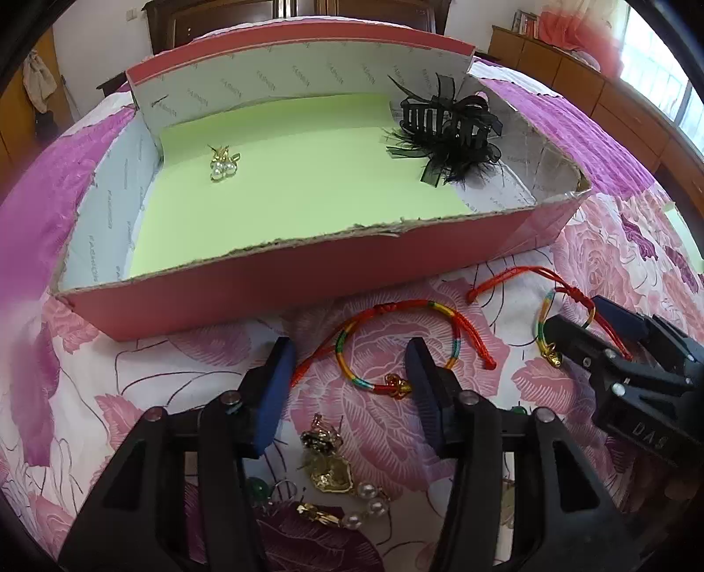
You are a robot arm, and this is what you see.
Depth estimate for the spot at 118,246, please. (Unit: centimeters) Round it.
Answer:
Approx. 11cm.
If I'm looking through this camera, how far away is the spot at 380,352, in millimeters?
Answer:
Approx. 101mm.
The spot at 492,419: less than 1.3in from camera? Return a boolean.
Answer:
False
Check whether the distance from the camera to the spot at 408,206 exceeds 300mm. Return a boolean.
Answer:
False
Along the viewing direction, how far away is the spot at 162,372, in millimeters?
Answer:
Approx. 86mm.
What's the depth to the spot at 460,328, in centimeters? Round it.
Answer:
Approx. 11cm.
